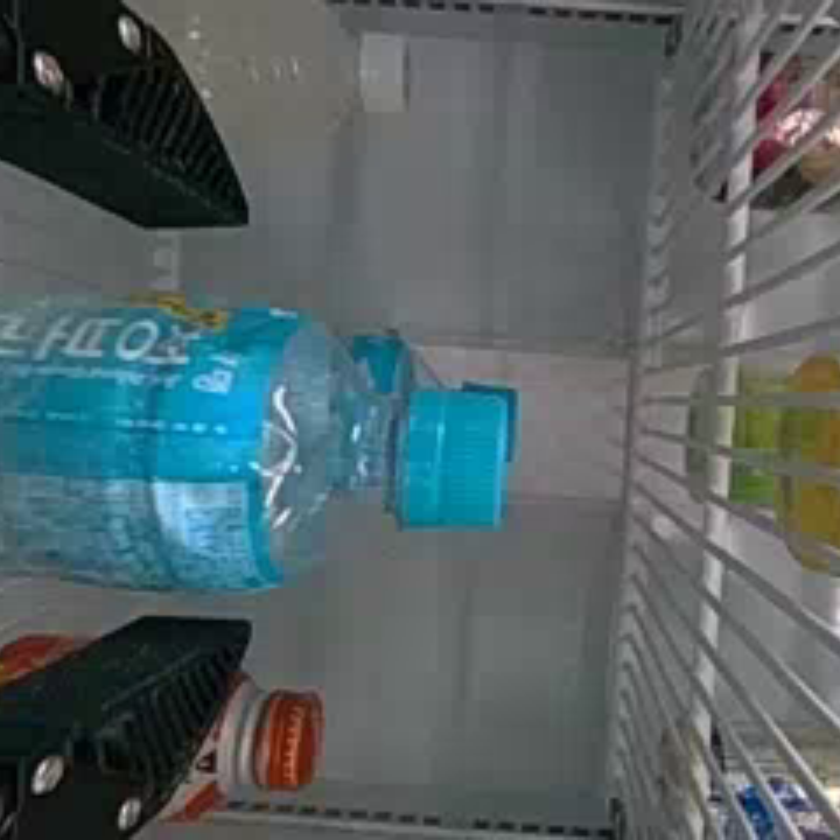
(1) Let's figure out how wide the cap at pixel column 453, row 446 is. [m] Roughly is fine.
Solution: 0.02 m
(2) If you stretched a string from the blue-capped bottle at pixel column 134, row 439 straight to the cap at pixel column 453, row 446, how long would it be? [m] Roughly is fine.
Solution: 0.06 m
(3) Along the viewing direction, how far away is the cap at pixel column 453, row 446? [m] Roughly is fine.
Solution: 0.16 m
